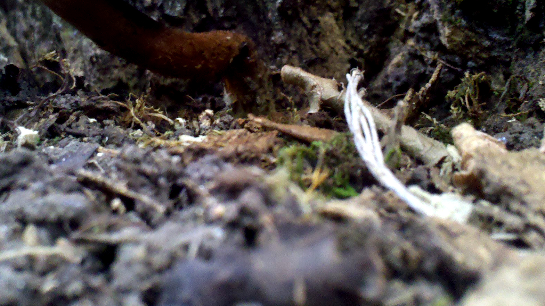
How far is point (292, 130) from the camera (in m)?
0.188
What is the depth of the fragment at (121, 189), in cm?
13.6
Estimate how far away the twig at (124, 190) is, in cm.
13.6
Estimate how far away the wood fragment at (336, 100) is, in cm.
19.5
